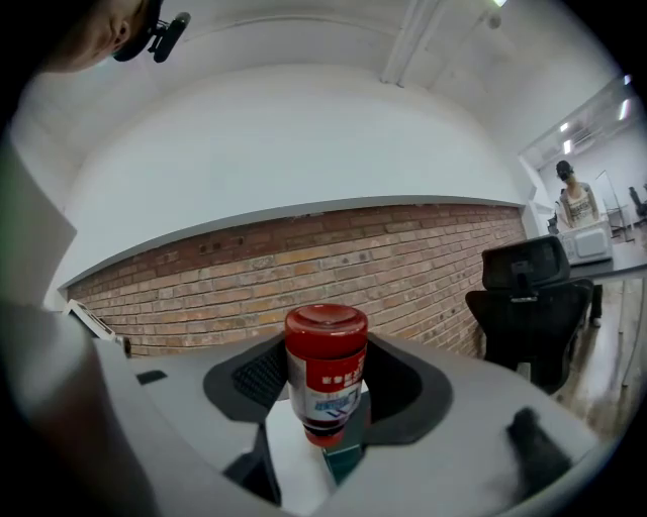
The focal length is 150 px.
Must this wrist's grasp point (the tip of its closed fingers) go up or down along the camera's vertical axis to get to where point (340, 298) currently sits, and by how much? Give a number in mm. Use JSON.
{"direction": "down", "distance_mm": 120}

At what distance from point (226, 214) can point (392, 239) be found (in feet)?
2.455

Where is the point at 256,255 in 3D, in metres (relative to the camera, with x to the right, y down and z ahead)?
(-0.307, -0.011, 0.631)

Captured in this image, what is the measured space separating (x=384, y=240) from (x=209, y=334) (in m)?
0.931

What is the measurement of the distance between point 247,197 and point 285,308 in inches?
18.59

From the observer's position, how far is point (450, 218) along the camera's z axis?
828mm

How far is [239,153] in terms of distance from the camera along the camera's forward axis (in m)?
0.555

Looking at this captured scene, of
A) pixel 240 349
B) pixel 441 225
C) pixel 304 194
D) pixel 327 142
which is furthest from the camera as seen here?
pixel 441 225

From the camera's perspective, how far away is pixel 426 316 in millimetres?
683

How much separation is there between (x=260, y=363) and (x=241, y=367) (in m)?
0.015

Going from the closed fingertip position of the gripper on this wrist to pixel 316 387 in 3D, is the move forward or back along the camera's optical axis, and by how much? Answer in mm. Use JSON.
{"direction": "back", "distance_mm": 29}

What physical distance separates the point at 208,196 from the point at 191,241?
0.861 feet

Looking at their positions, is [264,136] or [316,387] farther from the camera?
[264,136]

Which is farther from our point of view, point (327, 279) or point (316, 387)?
point (327, 279)

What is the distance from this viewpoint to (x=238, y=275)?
0.606 metres

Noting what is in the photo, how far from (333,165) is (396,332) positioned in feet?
2.703

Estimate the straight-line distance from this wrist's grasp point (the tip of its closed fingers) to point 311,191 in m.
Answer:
0.561

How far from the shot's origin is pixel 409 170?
67.4 centimetres

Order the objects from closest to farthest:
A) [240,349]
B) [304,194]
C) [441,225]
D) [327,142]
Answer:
[240,349], [304,194], [327,142], [441,225]

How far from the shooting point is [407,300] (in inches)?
26.98

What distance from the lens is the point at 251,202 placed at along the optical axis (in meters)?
0.525

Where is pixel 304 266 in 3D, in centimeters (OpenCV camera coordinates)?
(-9.4, 3.3, 65.2)

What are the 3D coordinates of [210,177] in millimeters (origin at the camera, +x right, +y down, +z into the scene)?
(-499, -351, 518)

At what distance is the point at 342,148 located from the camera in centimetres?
63.4

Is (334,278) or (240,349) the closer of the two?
(240,349)

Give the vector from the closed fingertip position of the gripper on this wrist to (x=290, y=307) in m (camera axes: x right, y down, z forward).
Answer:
(-0.143, 0.152, 0.506)

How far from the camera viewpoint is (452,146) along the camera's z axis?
0.826 metres
